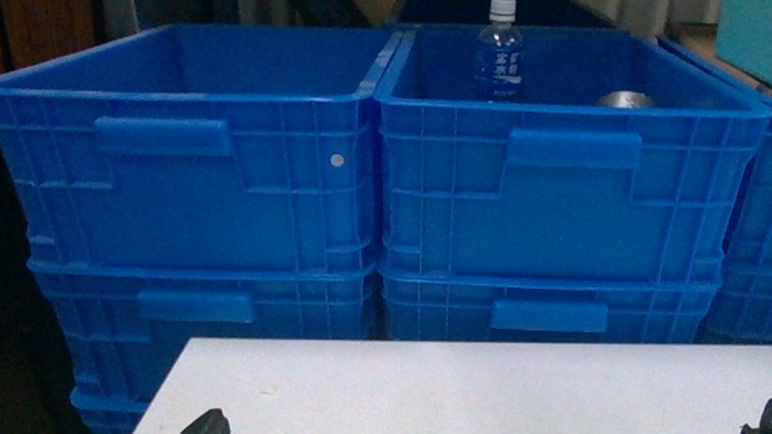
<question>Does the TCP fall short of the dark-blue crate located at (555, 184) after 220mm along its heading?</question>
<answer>Yes.</answer>
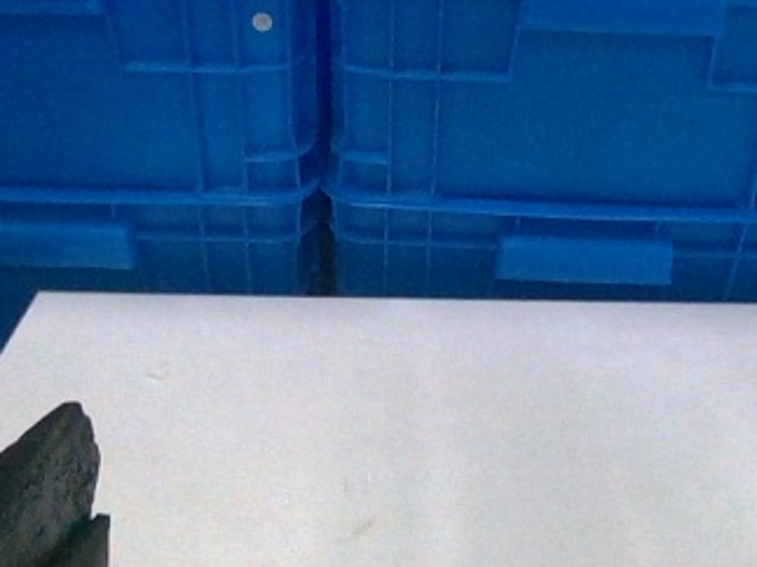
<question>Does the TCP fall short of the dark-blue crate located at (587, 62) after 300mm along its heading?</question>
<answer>Yes.</answer>
